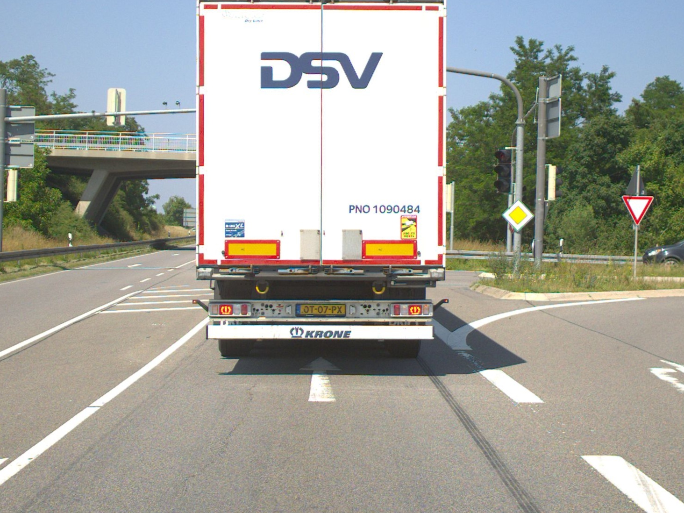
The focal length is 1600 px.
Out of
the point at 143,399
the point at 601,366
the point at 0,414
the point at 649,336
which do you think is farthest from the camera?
the point at 649,336

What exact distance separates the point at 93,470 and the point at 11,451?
1047 millimetres

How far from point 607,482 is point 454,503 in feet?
3.99

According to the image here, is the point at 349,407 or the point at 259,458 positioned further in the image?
the point at 349,407

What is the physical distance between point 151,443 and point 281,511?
2815 mm

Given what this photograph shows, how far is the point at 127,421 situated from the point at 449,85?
5.79 meters

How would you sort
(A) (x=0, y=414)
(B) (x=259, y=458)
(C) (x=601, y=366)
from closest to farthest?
(B) (x=259, y=458), (A) (x=0, y=414), (C) (x=601, y=366)

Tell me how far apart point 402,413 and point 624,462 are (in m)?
2.83

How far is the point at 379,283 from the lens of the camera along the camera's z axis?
19758 mm

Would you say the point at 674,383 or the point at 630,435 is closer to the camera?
the point at 630,435

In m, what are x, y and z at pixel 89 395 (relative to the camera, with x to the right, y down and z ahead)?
(-2.21, 1.21, 14.00)

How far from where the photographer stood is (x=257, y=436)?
37.3ft

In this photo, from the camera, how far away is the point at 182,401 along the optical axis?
13.9m

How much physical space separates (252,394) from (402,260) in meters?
2.70

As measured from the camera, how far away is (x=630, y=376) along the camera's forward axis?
16.5m

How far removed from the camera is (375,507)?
28.2 ft

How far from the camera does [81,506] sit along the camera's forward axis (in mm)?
8482

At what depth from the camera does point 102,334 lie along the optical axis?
2176 cm

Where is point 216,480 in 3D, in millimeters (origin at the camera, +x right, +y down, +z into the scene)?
(-743, 1321, 9488)

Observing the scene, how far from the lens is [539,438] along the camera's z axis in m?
11.6

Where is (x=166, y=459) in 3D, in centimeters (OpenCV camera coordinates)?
(-112, 128, 1020)

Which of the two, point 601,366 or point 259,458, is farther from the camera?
point 601,366

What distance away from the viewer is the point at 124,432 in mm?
11482
